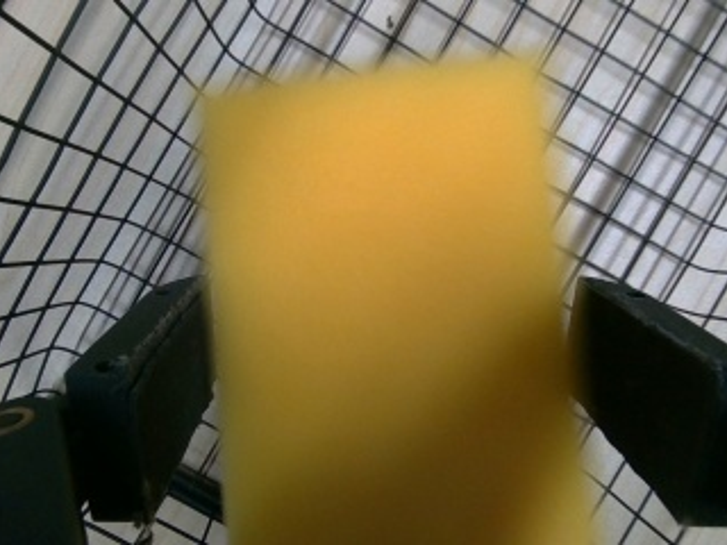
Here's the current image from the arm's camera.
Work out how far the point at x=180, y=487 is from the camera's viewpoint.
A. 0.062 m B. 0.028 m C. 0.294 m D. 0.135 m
D. 0.135 m
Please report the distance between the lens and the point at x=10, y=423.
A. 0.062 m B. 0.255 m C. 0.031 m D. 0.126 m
A. 0.062 m
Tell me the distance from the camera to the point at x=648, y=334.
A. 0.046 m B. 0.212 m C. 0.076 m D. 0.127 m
C. 0.076 m
